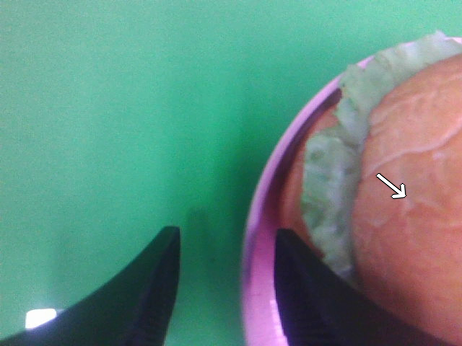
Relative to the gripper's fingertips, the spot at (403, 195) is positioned 4.0 centimetres right, 3.3 centimetres up and 2.4 centimetres back.
